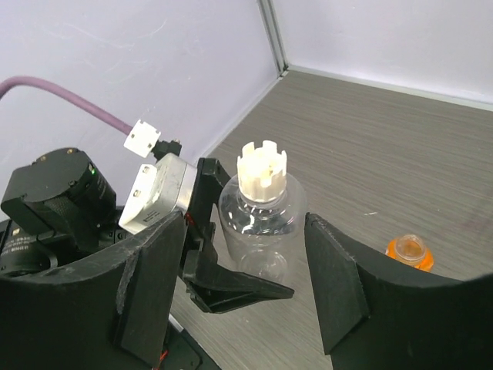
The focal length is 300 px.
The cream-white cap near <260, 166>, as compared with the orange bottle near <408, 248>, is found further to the left in the image.
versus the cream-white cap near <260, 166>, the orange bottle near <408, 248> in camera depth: farther
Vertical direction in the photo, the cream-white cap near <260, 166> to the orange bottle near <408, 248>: down.
